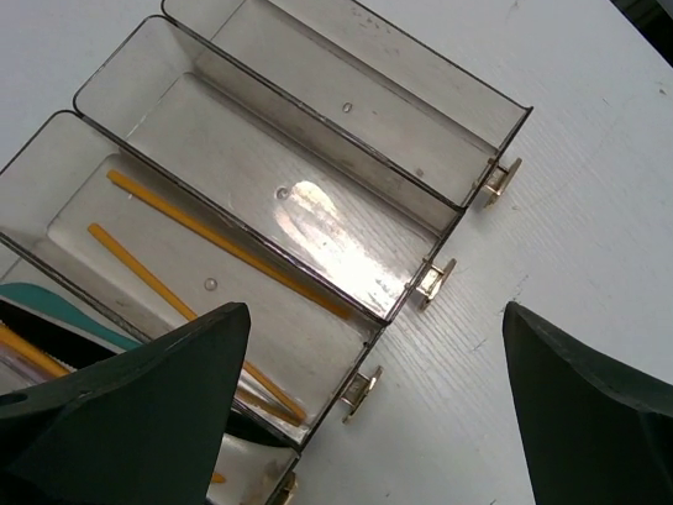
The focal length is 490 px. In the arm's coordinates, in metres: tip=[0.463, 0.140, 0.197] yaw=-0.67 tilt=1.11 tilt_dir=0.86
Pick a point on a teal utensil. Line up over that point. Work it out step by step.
Teal utensil: at (50, 305)
Spot straight below the gripper: (361, 345)
Gap right in the image ≈ -0.200 m
Gap up in the image ≈ 0.021 m
Image right, in the arm's axes = (cos(yaw), sin(yaw)) = (cos(-0.67), sin(-0.67)) = (0.784, -0.621)
Image up, in the arm's axes = (-sin(yaw), cos(yaw)) = (0.621, 0.784)
Move = gap right × image right + gap up × image up = -0.200 × (0.784, -0.621) + 0.021 × (0.621, 0.784) = (-0.144, 0.141) m
New position = tip + move = (0.463, 0.140) + (-0.144, 0.141) = (0.319, 0.281) m
Distance to move = √((-0.144)² + 0.141²) = 0.202 m
Lined up to begin with (within 0.02 m)? 0.202 ≥ 0.02, so no
